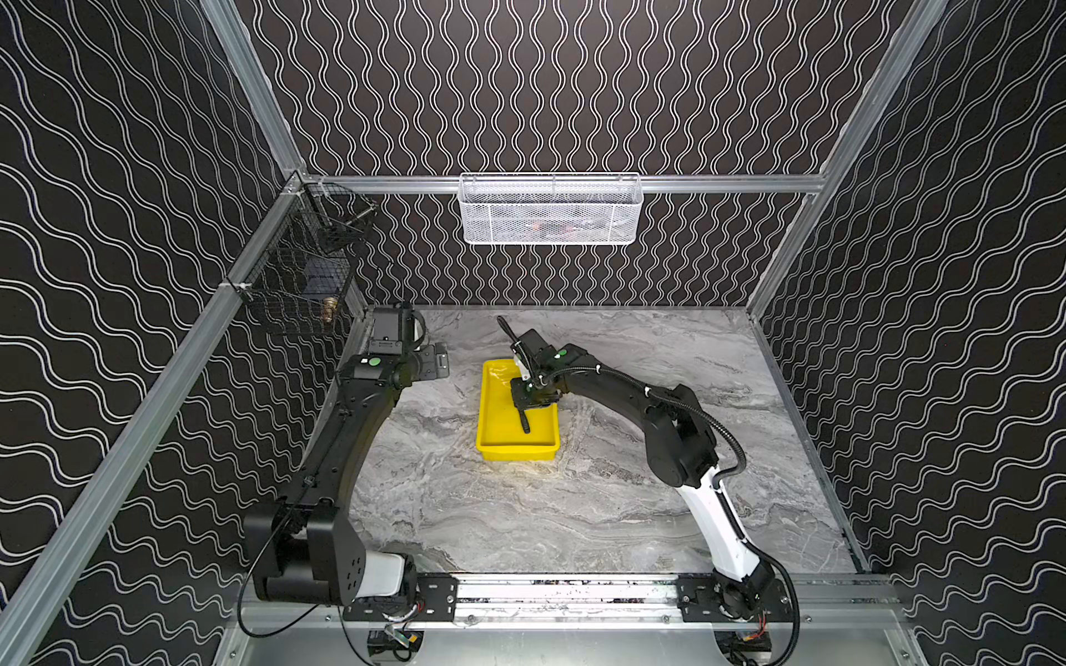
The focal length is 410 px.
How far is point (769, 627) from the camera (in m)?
0.73
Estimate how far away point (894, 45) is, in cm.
75.0
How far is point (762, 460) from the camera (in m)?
0.93
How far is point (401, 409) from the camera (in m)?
1.02
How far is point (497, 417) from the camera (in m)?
0.99
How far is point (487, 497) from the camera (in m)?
0.89
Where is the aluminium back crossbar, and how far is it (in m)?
(345, 184), 0.938 m
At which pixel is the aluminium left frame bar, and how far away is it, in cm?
(122, 440), 53.3 cm
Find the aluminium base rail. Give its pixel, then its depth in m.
(483, 600), 0.772 m
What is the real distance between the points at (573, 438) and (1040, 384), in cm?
72.6
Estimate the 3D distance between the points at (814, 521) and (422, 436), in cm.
86.1
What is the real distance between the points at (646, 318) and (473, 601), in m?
0.84
